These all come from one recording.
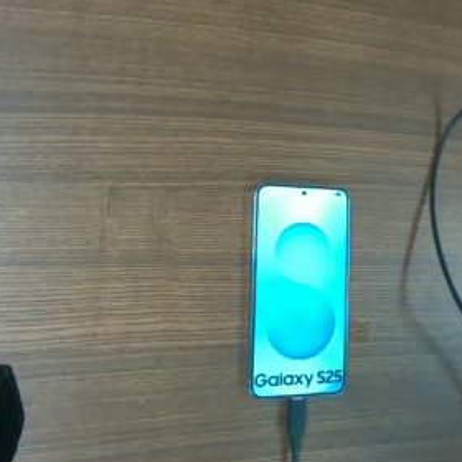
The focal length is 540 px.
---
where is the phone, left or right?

Right.

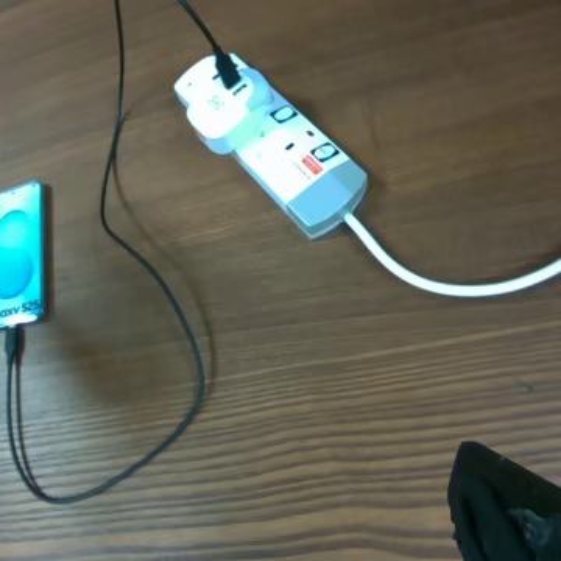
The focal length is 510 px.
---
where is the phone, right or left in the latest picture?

Left.

